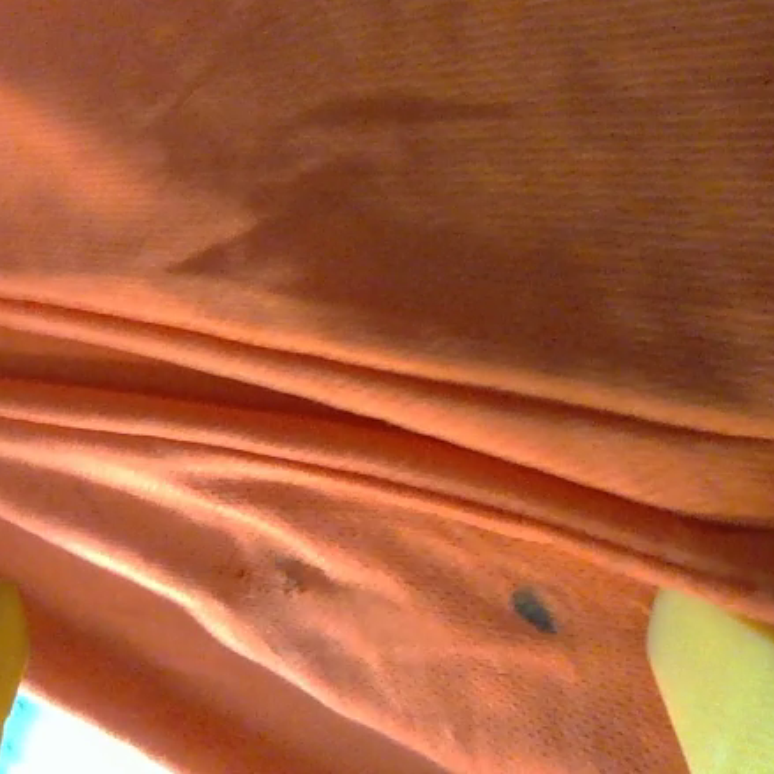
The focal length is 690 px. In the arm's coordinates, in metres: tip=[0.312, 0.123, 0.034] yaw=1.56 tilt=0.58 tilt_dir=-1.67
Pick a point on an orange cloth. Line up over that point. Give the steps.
Orange cloth: pixel (346, 307)
Going straight down, the gripper lands at: (413, 526)
Offset right in the image ≈ -0.009 m
Offset up in the image ≈ 0.037 m
Image right, in the arm's axes = (cos(yaw), sin(yaw)) = (cos(1.56), sin(1.56)) = (0.011, 1.000)
Image up, in the arm's axes = (-sin(yaw), cos(yaw)) = (-1.000, 0.011)
Move = offset right × image right + offset up × image up = -0.009 × (0.011, 1.000) + 0.037 × (-1.000, 0.011) = (-0.037, -0.009) m
Goal = tip + move = (0.312, 0.123) + (-0.037, -0.009) = (0.275, 0.114) m
Distance to move = √((-0.037)² + (-0.009)²) = 0.038 m
Lined up already (within 0.02 m)? 0.038 ≥ 0.02, so no
